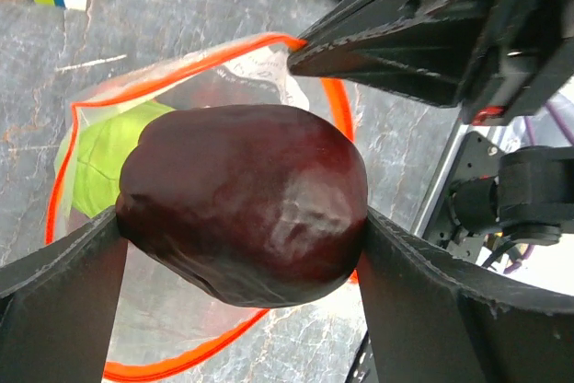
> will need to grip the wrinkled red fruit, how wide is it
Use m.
0.079 metres.
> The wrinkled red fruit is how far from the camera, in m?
0.111 metres.
